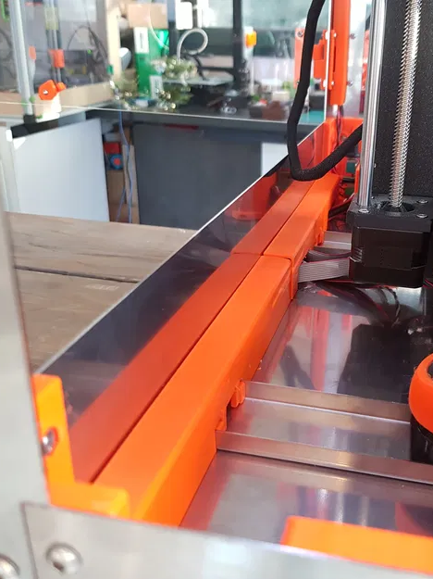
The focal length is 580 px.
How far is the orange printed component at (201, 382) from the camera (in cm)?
28.1
